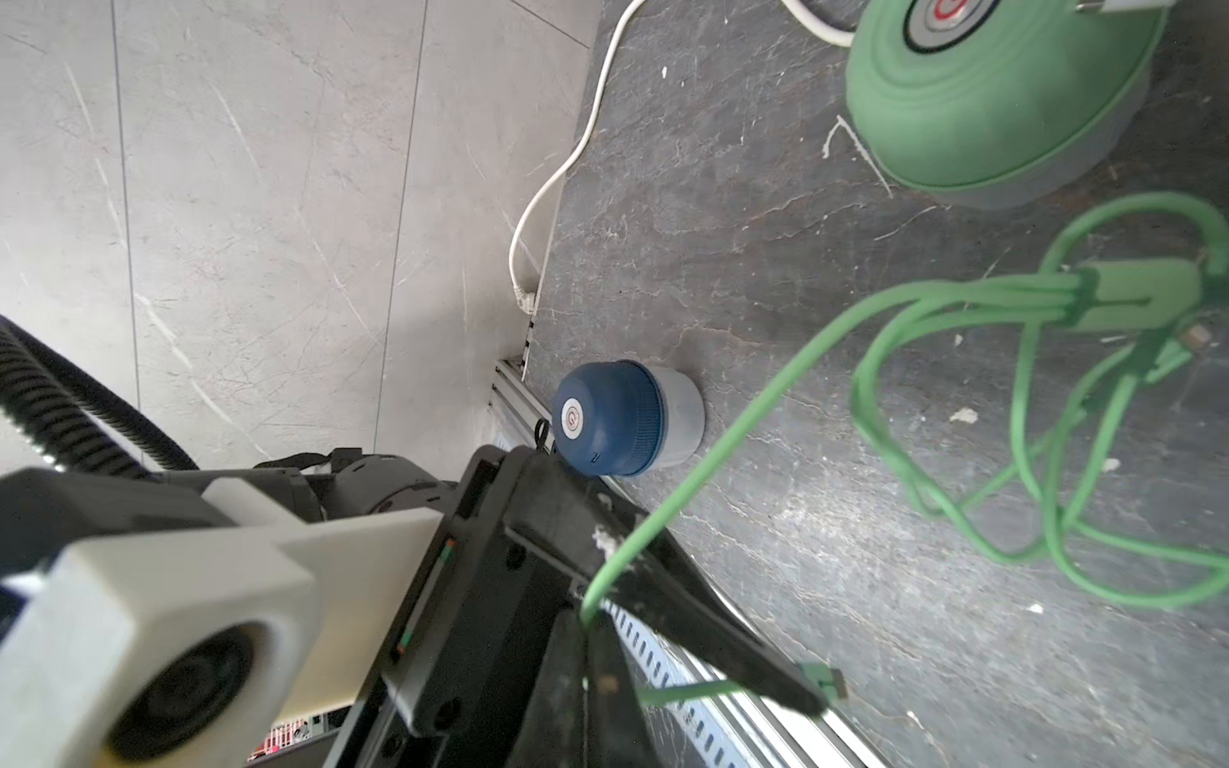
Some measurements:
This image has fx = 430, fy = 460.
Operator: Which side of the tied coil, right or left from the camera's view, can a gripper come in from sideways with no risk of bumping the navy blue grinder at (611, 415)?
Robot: right
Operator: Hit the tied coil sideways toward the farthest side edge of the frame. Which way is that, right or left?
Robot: left
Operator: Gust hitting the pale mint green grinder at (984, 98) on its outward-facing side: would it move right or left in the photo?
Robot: left
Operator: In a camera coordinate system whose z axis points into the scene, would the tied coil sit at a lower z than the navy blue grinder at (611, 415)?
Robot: yes
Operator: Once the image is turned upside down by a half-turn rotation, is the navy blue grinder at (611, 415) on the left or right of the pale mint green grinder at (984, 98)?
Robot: right
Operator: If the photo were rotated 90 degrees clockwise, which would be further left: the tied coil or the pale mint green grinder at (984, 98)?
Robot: the tied coil
